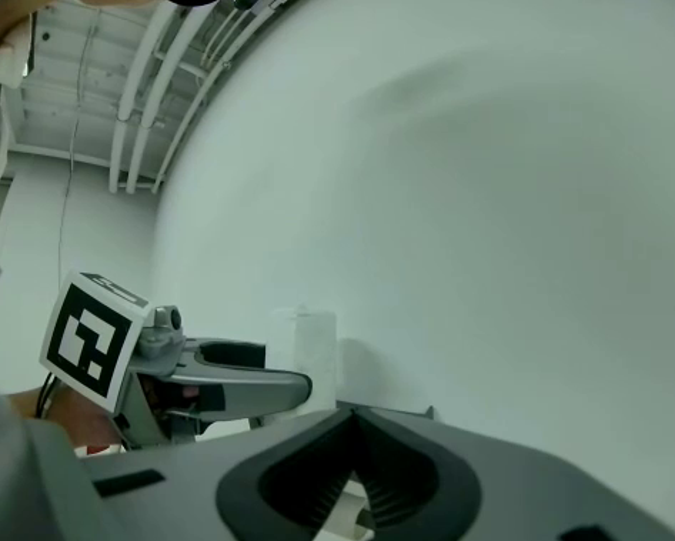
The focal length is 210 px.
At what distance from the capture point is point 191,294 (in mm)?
595

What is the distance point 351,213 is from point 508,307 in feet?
0.60

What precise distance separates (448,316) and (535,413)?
0.11 m

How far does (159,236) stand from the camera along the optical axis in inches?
52.63

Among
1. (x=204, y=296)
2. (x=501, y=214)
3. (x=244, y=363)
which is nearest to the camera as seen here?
(x=501, y=214)

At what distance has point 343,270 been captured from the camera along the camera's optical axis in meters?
0.24

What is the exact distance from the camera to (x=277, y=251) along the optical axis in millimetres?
324

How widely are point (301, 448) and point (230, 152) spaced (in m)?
0.70

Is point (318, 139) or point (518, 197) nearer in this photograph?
point (518, 197)

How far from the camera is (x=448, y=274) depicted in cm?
16.9

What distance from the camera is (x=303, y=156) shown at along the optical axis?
0.33 metres

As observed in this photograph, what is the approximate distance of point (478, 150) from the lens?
0.545ft

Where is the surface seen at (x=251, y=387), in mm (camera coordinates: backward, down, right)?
(-123, 74, -57)

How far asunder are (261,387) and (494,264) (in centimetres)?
19.5

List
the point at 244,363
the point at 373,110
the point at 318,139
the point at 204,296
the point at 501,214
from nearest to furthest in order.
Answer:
1. the point at 501,214
2. the point at 244,363
3. the point at 373,110
4. the point at 318,139
5. the point at 204,296

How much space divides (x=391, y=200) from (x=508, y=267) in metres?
0.13

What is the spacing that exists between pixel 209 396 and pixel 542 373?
236 mm

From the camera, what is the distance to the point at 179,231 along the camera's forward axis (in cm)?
83.1

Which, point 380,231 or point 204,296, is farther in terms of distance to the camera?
point 204,296

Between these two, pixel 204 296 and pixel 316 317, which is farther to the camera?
pixel 204 296

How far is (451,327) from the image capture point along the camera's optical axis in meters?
0.16

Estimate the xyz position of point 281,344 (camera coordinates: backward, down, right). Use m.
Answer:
(-0.164, 0.058, -0.045)

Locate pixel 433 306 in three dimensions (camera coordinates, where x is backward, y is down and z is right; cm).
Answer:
(-17.3, 2.9, 8.2)
